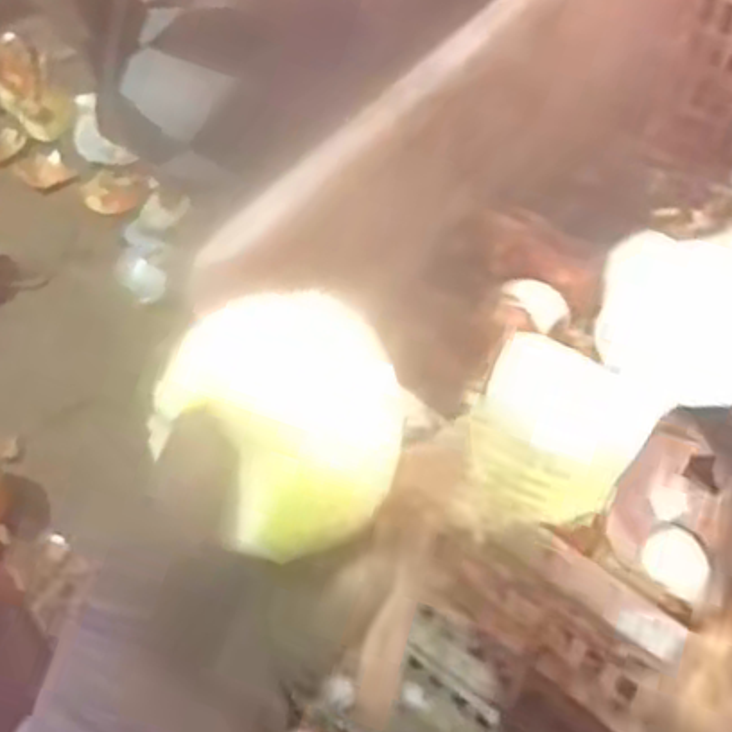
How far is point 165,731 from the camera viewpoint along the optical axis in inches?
14.25

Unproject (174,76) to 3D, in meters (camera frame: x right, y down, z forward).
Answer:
(-0.153, -0.231, 0.876)

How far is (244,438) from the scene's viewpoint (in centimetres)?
35.3

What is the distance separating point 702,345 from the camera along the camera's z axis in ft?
1.28

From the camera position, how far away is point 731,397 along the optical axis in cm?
38.5

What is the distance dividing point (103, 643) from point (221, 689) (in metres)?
0.04

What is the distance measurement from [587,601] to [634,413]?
11.0cm

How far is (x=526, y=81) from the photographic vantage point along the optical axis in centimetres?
72.2

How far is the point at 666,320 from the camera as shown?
392 mm

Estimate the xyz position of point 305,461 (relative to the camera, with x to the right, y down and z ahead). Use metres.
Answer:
(-0.019, 0.028, 0.355)

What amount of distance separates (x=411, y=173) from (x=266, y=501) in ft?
1.19

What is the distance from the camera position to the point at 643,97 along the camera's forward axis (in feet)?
2.99

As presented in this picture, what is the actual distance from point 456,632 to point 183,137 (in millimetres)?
479

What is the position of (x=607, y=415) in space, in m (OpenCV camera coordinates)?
(0.080, 0.015, 0.386)

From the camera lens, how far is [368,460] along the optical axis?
0.37m

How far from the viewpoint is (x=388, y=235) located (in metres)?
0.71
